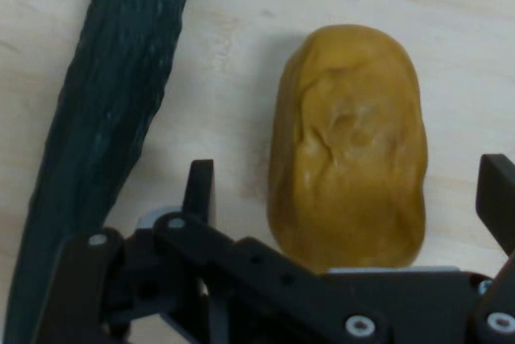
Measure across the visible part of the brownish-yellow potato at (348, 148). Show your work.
Physical size ~ 5.3 cm
Edges: (270, 148), (427, 148)
Apparent size = 427 - 270 = 157 px
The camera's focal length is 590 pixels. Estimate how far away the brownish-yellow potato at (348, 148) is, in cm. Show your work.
Distance from the camera = focal length * physical size / apparent size = 590 * 5.3 / 157 = 19.9 cm
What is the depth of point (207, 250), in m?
0.122
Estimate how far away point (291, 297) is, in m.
0.102
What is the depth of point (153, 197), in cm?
22.6
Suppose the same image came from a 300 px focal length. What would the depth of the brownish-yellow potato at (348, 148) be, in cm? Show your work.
Distance from the camera = focal length * physical size / apparent size = 300 * 5.3 / 157 = 10.1 cm
